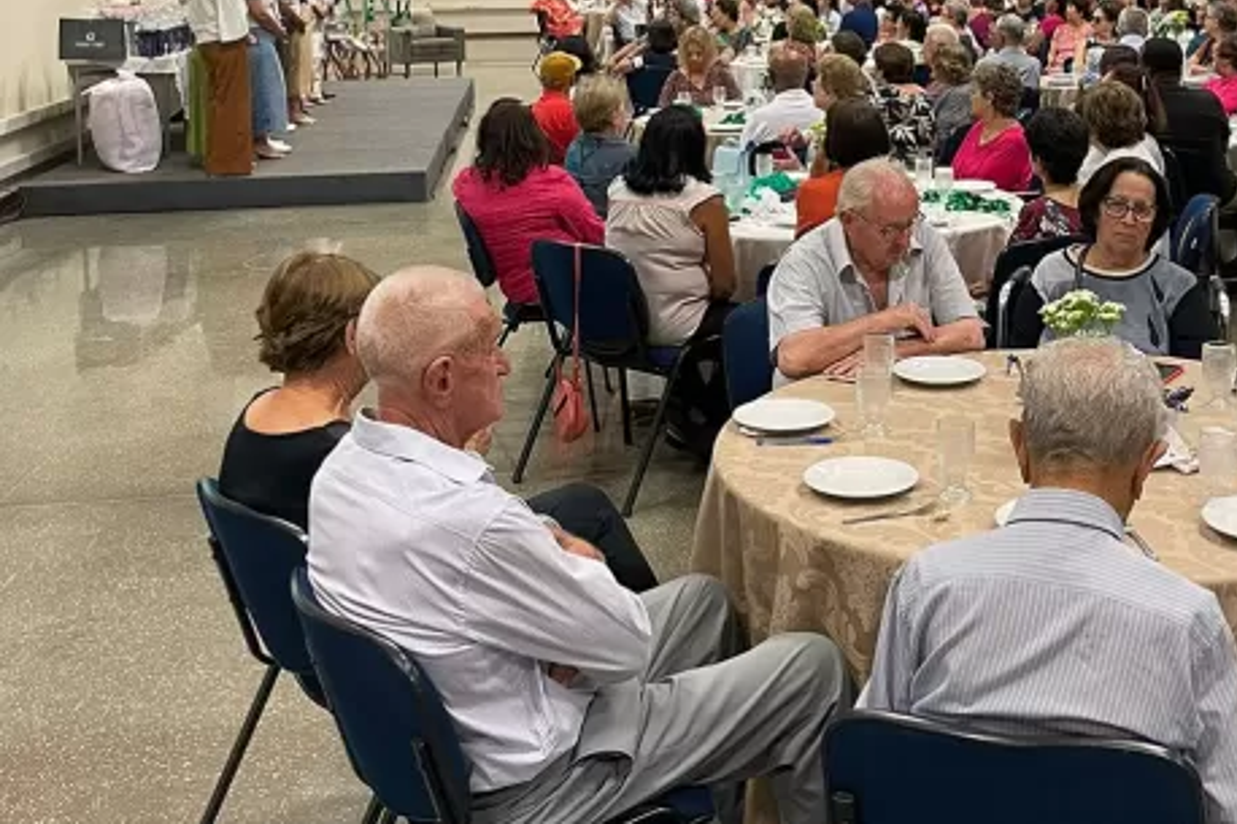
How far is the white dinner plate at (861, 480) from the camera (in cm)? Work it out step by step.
Edges: (802, 478), (919, 478)
Physical size ≈ 21.1 cm
Size in the image = 919 − 802 = 117 px
Focal length ≈ 1610 px
Depth = focal length × physical size / size in the image = 1610 × 21.1 / 117 = 290.4 cm
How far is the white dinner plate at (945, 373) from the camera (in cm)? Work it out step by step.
Edges: (893, 372), (986, 370)
Physical size ≈ 20.9 cm
Size in the image = √((986 − 893)² + (372 − 370)²) = 93 px
Depth = focal length × physical size / size in the image = 1610 × 20.9 / 93 = 361.8 cm
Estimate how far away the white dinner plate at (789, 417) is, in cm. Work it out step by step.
Edges: (732, 413), (835, 417)
Physical size ≈ 21.2 cm
Size in the image = √((835 − 732)² + (417 − 413)²) = 103 px
Depth = focal length × physical size / size in the image = 1610 × 21.2 / 103 = 331.4 cm
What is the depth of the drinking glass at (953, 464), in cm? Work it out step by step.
Edges: (957, 416), (952, 510)
Physical size ≈ 16.7 cm
Size in the image = √((957 − 952)² + (510 − 416)²) = 94 px
Depth = focal length × physical size / size in the image = 1610 × 16.7 / 94 = 286.0 cm
